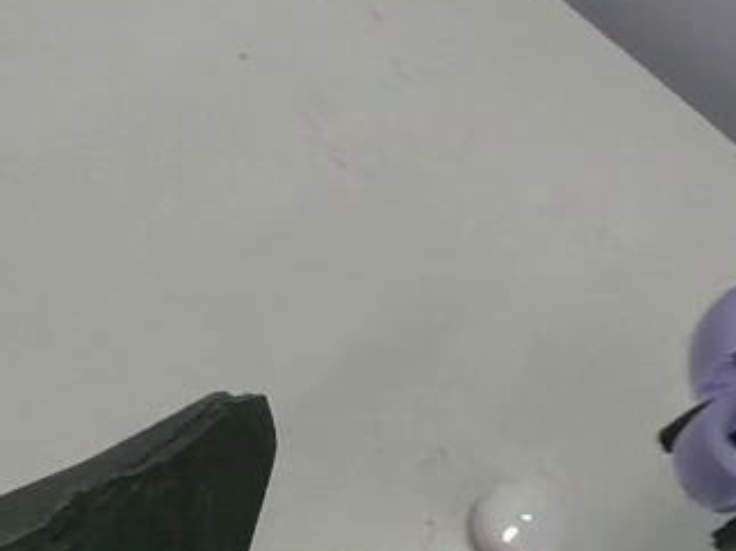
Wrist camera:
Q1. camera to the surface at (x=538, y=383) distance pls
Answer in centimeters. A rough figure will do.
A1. 53 centimeters

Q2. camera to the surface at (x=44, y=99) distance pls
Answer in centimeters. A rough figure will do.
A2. 57 centimeters

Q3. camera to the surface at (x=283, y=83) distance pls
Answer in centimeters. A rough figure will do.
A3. 62 centimeters

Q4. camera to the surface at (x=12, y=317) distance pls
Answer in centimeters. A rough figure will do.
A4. 49 centimeters

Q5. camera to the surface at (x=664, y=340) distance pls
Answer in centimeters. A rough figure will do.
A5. 57 centimeters

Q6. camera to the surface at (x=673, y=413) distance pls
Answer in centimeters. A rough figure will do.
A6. 55 centimeters

